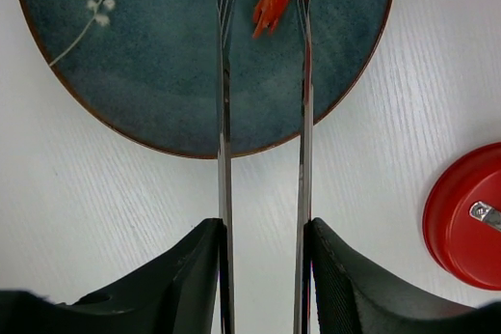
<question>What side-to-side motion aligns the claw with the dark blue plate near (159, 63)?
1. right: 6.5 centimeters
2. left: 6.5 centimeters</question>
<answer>2. left: 6.5 centimeters</answer>
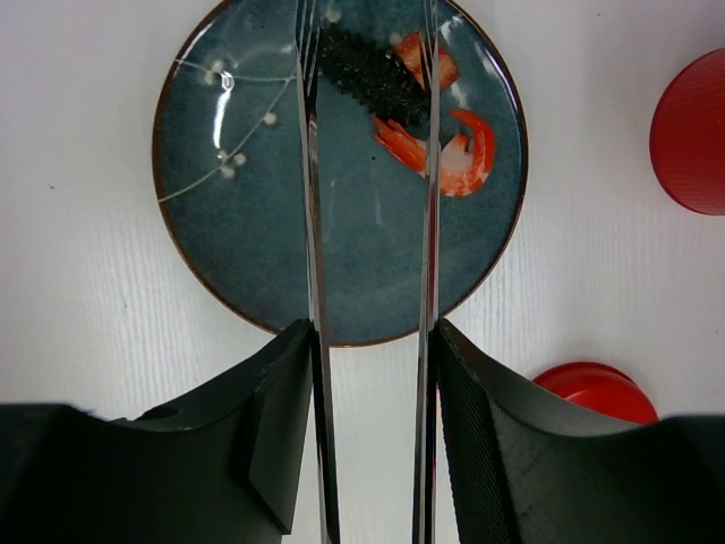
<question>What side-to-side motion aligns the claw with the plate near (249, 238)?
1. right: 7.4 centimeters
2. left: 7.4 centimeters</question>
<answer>2. left: 7.4 centimeters</answer>
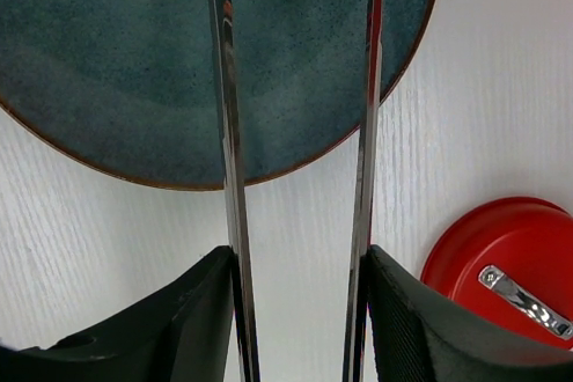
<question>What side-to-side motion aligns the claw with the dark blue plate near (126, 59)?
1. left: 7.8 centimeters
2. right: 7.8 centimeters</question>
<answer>1. left: 7.8 centimeters</answer>
